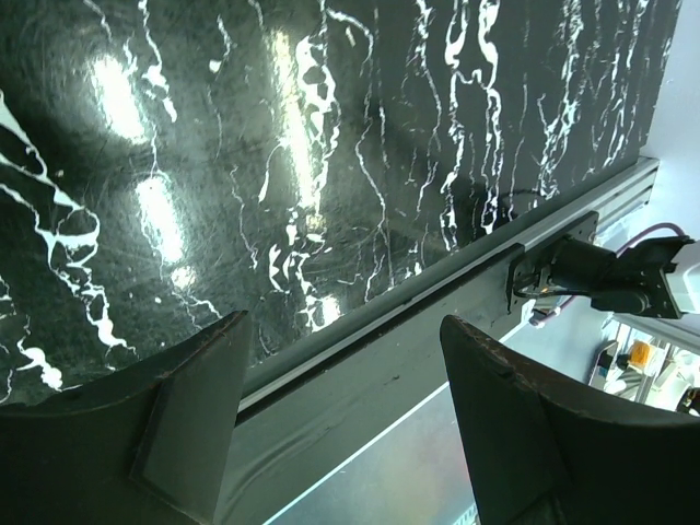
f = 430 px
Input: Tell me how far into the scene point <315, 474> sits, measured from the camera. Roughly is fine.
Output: Somewhere near 16 in.
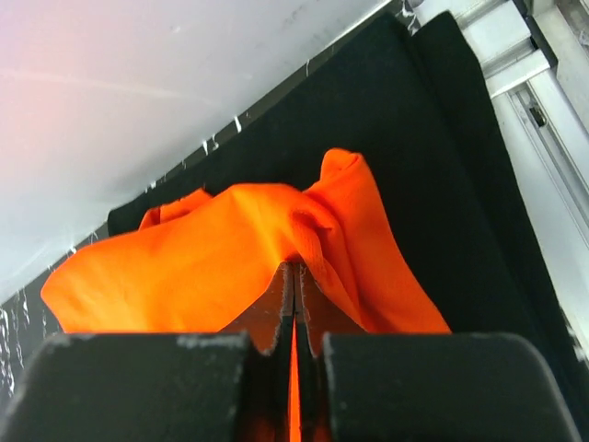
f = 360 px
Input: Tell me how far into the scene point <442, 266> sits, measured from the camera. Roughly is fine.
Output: Somewhere near 6 in.
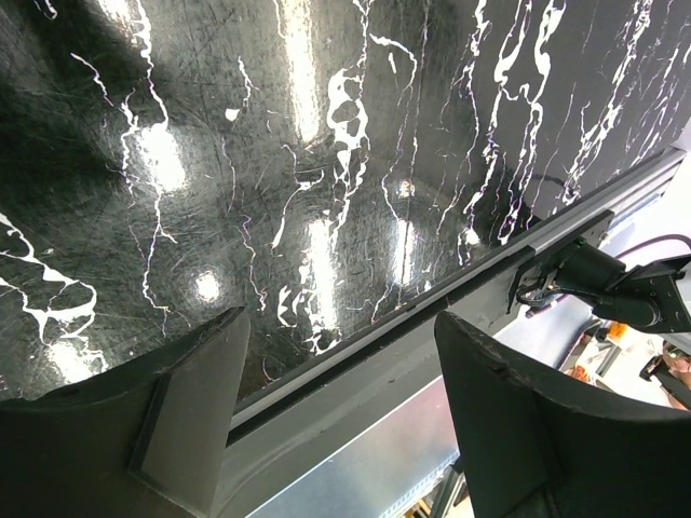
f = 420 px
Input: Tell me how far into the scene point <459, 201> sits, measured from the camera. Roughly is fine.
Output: Somewhere near 13 in.
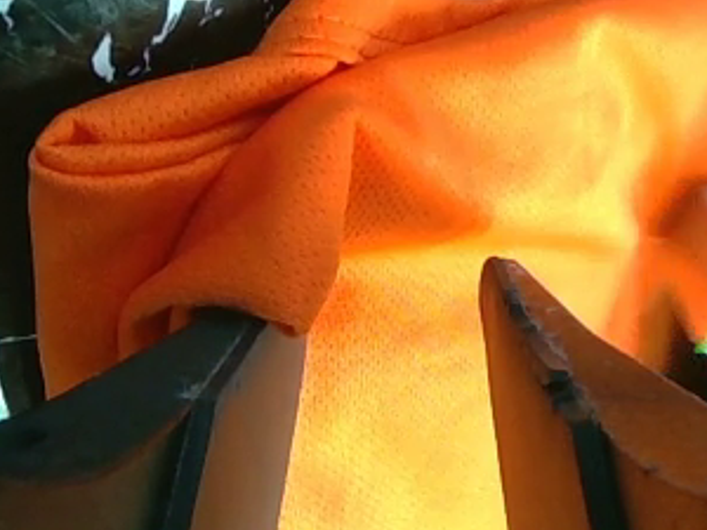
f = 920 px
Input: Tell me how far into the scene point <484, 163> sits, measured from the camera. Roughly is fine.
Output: Somewhere near 6 in.
